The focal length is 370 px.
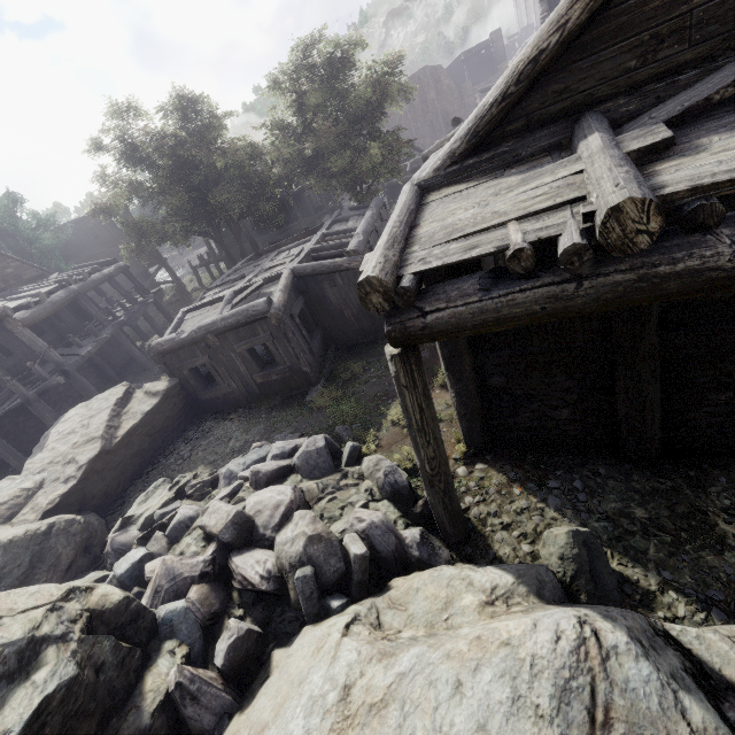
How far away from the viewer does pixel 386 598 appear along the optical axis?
15.5 ft

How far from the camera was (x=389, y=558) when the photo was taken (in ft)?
17.8

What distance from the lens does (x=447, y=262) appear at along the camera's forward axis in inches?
142

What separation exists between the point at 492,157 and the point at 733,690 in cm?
558

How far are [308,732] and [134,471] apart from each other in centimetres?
998

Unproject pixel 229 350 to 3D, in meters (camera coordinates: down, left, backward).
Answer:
(-0.52, 4.28, -11.37)

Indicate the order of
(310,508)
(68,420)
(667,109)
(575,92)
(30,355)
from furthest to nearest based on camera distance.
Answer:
1. (30,355)
2. (68,420)
3. (310,508)
4. (575,92)
5. (667,109)

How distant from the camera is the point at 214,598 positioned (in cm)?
538

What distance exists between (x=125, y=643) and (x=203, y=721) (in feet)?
4.51

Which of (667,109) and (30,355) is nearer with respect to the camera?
(667,109)

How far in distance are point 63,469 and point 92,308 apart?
1158 centimetres

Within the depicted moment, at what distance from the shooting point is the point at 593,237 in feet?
15.6

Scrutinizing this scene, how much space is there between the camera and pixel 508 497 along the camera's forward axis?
6.17 m

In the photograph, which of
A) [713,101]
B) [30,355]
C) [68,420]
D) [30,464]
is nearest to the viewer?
[713,101]

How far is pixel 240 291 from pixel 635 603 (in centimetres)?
1239

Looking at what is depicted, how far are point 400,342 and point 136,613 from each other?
16.8 ft

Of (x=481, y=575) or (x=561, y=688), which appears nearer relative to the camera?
(x=561, y=688)

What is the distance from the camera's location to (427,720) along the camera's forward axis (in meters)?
2.93

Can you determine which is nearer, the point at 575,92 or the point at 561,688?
the point at 561,688

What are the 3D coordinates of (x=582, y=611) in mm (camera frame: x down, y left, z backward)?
(2154, -1901, -3244)

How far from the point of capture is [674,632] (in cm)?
321

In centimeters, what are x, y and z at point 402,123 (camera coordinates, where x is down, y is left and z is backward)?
(-3818, -548, -5750)

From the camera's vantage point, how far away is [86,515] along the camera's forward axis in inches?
340
